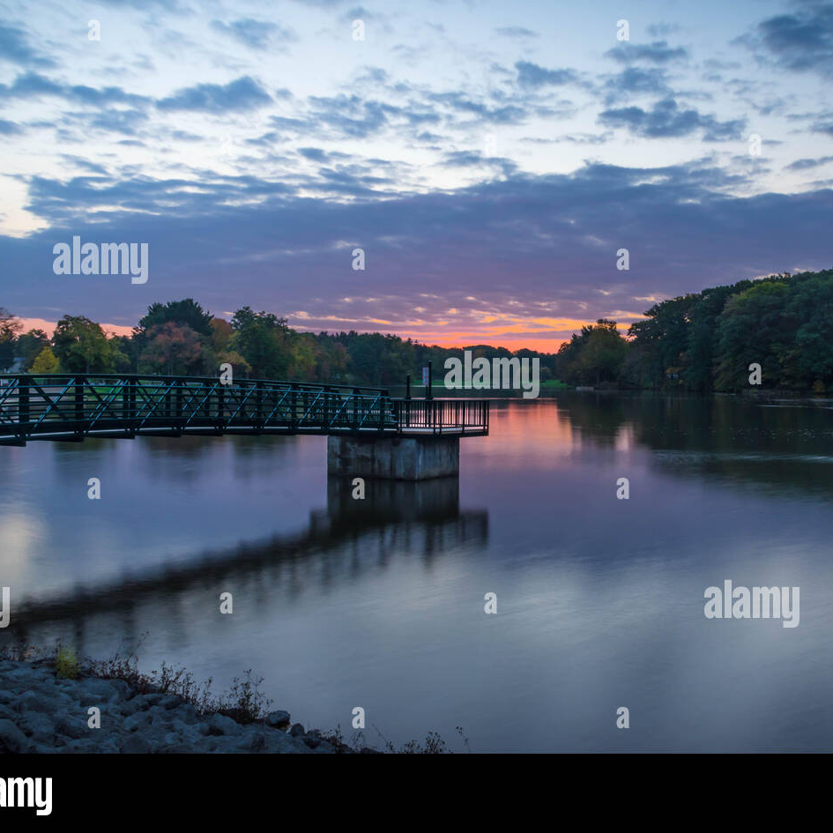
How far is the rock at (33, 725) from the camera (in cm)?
821.9
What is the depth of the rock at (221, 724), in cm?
893.8
